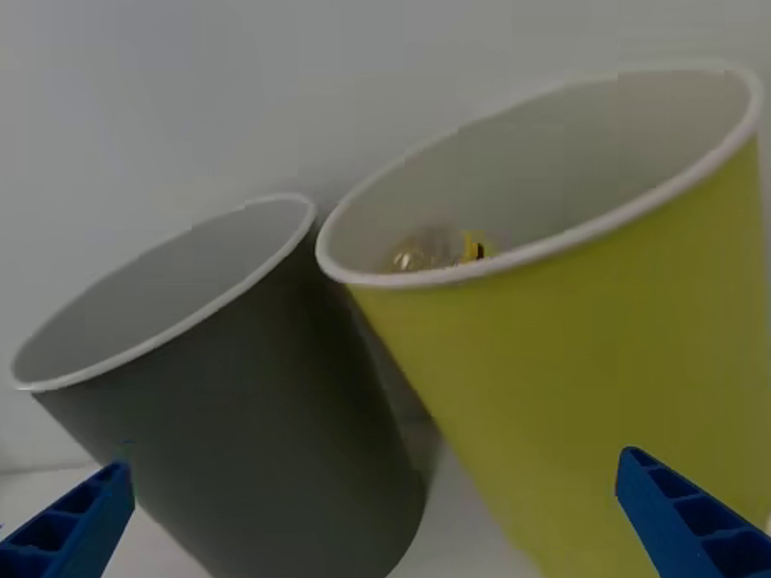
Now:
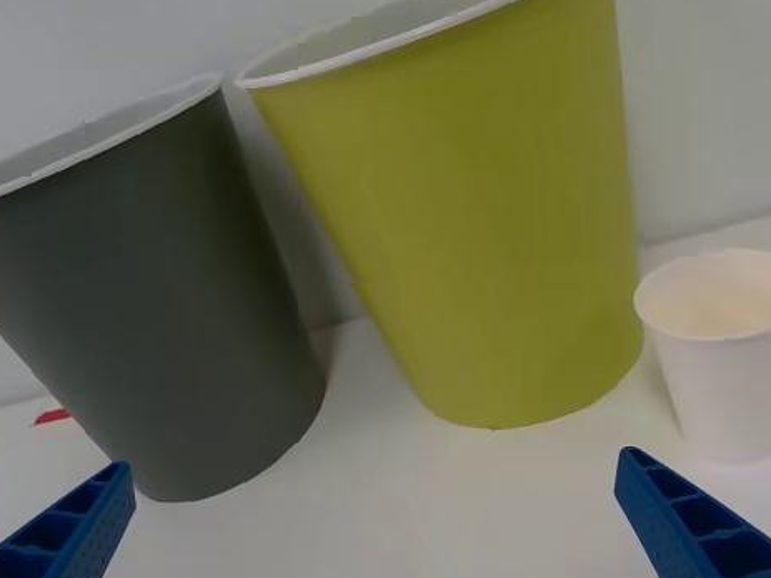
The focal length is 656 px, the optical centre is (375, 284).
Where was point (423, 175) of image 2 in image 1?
[516, 383]
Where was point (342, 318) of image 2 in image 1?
hidden
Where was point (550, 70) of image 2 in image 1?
[669, 282]
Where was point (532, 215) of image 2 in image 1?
[645, 422]
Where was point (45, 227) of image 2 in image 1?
[135, 399]
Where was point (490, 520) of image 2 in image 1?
out of view
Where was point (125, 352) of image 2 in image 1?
[218, 498]
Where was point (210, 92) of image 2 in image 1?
[298, 240]
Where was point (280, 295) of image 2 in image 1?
[377, 423]
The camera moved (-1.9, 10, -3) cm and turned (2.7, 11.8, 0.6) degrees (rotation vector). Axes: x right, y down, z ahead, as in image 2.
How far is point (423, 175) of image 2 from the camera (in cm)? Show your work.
In image 1: (516, 383)
Lens distortion: small
Corrected for the turn = (516, 383) rotated by (-2.7, -11.8, -0.6) degrees = (381, 412)
Shift in y = 412 - 175 = 237 px
Pixels from centre = 412 - 284 = 128 px
Depth = (focal length * move down - pixels from centre * move ahead) / shift = (656 * 10 - 128 * (-3)) / 237 = (6560 - (-384)) / 237 = 6944 / 237 = 29.3 cm
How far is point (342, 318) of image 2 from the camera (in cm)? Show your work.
In image 1: hidden, so can't triangulate
Depth ~ 56.1 cm
